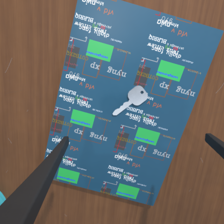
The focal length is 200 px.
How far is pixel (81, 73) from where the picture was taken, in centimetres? The camera is 23.8 cm from pixel (81, 73).
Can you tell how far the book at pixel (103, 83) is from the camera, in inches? That's 9.5 in.
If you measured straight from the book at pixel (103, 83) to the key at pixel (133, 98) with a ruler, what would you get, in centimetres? I'd say 4.0 cm.
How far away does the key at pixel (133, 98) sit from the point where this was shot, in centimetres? Approximately 24.1 cm.
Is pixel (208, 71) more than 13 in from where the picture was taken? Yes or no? No.
